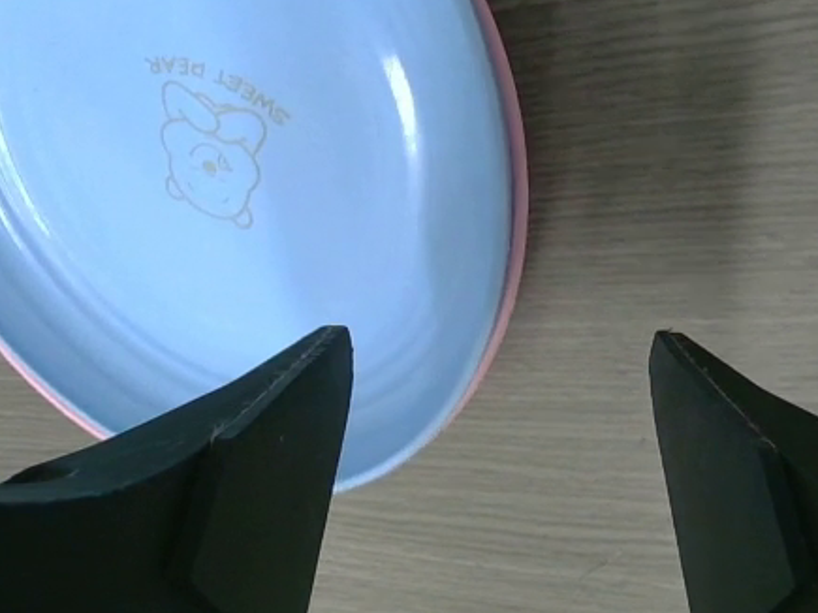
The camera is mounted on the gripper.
Q: What is the depth gap between the gripper fingertips and the light blue plate located at (209, 134), along the approach direction only?
A: roughly 2.8 inches
Q: The light blue plate located at (209, 134): left or right of the hand?
A: left
